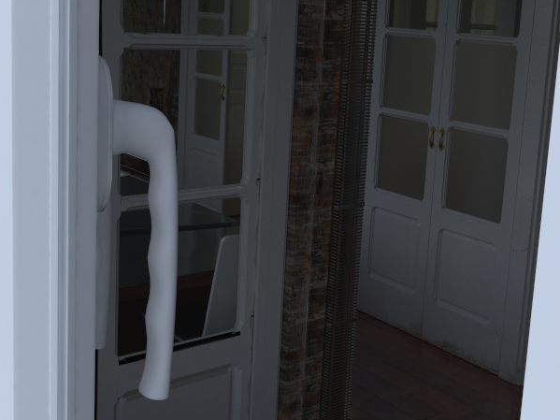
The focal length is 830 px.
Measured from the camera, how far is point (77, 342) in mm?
419

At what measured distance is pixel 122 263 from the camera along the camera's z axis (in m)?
2.27

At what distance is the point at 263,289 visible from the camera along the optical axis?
2550 mm

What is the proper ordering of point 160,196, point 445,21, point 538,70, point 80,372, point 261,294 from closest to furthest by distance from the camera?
point 80,372
point 160,196
point 261,294
point 538,70
point 445,21

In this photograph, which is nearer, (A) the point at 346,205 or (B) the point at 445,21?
(A) the point at 346,205

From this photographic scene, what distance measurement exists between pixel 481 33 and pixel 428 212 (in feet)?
3.16

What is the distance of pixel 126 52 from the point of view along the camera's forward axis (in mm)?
2129

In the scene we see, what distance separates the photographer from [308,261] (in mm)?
2622

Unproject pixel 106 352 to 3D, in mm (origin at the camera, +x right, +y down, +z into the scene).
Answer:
(-466, 379, 2281)

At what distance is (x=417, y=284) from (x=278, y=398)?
185 cm

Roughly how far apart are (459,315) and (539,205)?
76 cm

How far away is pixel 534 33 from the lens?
142 inches

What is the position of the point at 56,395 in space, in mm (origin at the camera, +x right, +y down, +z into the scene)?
(-108, 89, 416)

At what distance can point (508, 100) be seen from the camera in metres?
3.79

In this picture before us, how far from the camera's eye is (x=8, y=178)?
1.28ft

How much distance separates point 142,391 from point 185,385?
79.5 inches

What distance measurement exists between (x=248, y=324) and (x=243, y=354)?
0.09 meters

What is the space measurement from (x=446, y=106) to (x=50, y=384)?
12.6 ft

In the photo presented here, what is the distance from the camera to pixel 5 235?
1.31 feet

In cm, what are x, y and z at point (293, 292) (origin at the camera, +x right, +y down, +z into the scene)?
(4, 26, 261)

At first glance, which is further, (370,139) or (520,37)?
(370,139)

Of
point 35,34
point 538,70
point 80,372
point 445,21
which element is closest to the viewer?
point 35,34

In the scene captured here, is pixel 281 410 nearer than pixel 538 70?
Yes
